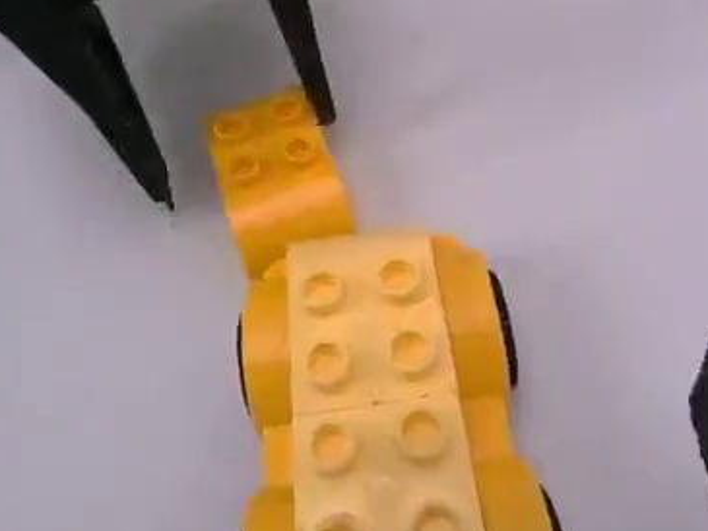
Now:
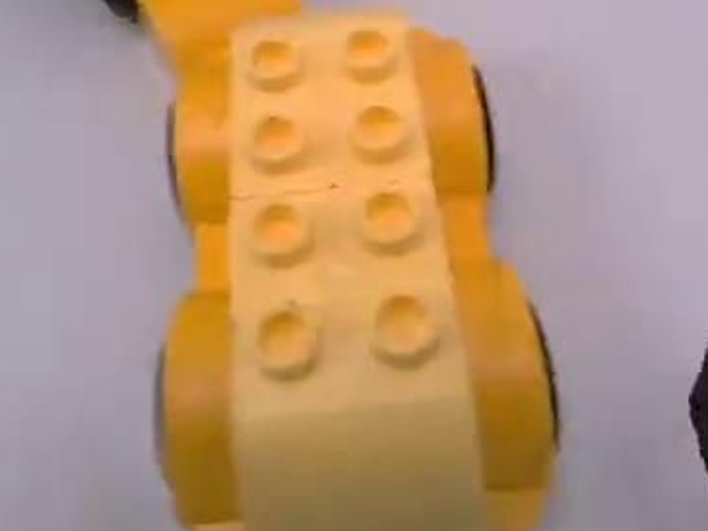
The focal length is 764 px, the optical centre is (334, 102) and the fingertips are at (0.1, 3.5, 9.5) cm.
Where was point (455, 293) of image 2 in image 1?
[479, 501]
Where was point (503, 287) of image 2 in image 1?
[524, 485]
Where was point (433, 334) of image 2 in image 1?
out of view
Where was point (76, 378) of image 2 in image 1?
out of view
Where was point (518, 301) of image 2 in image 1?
[538, 498]
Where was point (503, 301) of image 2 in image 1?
[524, 499]
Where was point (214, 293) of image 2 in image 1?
[281, 492]
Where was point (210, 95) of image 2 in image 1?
[273, 307]
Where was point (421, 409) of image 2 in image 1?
out of view
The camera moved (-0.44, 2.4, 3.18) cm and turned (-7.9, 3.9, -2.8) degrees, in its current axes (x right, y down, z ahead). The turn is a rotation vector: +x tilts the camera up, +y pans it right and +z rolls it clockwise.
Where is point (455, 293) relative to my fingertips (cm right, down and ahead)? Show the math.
Same point in image 1: (479, 501)
Lens distortion: small
With the camera's turn undone = (479, 501) rotated by (7.9, -3.9, 2.8) degrees = (403, 377)
Shift in y = 377 − 293 = 84 px
Pixels from centre = 377 − 102 = 275 px
Depth = (focal length × move down − pixels from centre × move ahead) / shift = (764 × 2.4 − 275 × 3.18) / 84 = (1833.6 − 874.5) / 84 = 959.1 / 84 = 11.4 cm
Right of the camera = (x − centre x) × depth / focal length = (455 − 334) × 11.4 / 764 = 1.8 cm
Down from the camera = (y − centre y) × depth / focal length = (293 − 102) × 11.4 / 764 = 2.9 cm
From the fingertips = (right, down, depth) − fingertips = (1.8, 2.9, 11.4) − (0.1, 3.5, 9.5) = (1.7, -0.6, 1.9) cm
Would the fingertips close on that exact spot? no
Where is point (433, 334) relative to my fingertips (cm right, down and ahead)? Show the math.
Same point in image 1: out of view, so can't triangulate
Depth ≈ 10.3 cm
Right of the camera = (x − centre x) × depth / focal length = (433 − 334) × 10.3 / 764 = 1.3 cm
Down from the camera = (y − centre y) × depth / focal length = (334 − 102) × 10.3 / 764 = 3.1 cm
From the fingertips = (right, down, depth) − fingertips = (1.3, 3.1, 10.3) − (0.1, 3.5, 9.5) = (1.2, -0.4, 0.8) cm
Would the fingertips close on that exact spot? maybe
